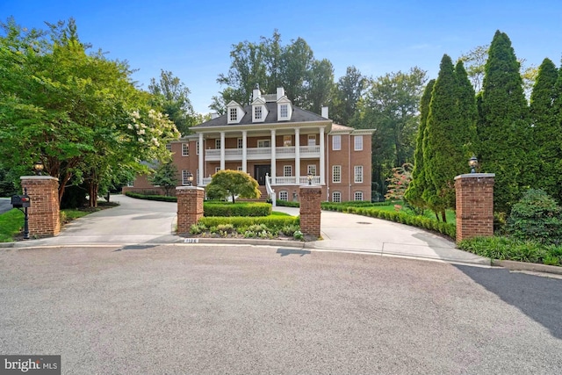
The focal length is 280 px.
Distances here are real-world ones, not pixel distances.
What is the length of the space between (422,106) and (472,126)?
332cm

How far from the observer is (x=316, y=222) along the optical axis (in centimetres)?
876

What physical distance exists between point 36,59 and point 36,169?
4328 mm

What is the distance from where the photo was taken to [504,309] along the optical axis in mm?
3756

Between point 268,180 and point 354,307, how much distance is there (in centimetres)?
2079

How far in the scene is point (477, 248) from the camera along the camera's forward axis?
680cm

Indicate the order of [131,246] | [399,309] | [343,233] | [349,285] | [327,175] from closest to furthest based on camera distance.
[399,309] → [349,285] → [131,246] → [343,233] → [327,175]

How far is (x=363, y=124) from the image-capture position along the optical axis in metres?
34.8

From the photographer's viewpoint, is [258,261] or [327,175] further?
[327,175]

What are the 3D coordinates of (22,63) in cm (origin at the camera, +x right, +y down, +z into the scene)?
(-954, -457, 1029)

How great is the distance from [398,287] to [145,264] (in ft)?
16.5

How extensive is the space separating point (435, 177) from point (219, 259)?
23.9 ft

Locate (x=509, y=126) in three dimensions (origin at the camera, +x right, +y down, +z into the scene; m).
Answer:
(6.48, -1.72, 7.90)

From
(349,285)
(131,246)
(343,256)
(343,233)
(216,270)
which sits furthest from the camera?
(343,233)

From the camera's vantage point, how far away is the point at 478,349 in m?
2.80

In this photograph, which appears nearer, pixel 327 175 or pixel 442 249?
pixel 442 249

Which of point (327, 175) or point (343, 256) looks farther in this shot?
point (327, 175)

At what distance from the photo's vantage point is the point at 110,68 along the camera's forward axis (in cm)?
1210

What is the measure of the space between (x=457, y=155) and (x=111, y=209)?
1794cm

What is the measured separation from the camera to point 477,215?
23.9ft

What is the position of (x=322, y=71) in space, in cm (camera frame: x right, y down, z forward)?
(584, -1623, 3906)

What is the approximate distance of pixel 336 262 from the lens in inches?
245

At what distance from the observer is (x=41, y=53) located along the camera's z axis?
1081 centimetres
